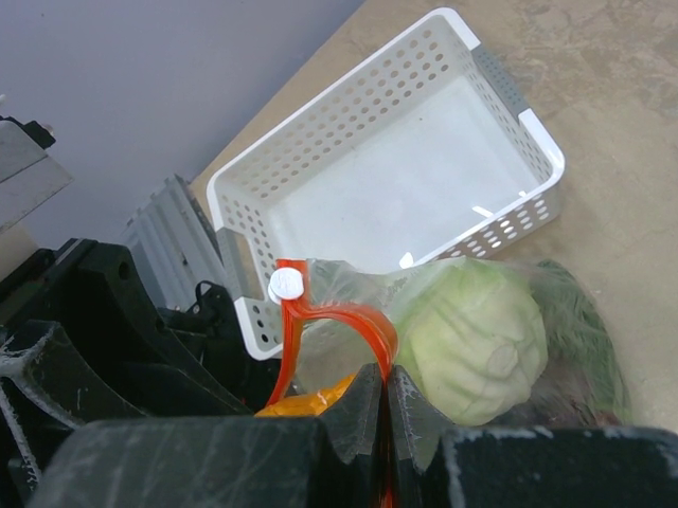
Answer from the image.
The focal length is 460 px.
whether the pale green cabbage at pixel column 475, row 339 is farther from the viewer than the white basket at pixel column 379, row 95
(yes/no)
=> No
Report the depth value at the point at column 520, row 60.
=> I'd say 44.2 cm.
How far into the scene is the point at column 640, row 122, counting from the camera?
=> I'd estimate 36.5 cm.
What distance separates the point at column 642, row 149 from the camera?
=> The camera is 35.8 cm from the point at column 642, row 149.
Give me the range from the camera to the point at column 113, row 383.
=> The depth is 20.6 cm.
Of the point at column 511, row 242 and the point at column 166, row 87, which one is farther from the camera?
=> My answer is the point at column 166, row 87.
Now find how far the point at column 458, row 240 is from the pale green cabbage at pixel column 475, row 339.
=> The distance is about 13.2 cm.
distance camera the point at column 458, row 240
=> Maybe 33.3 cm.
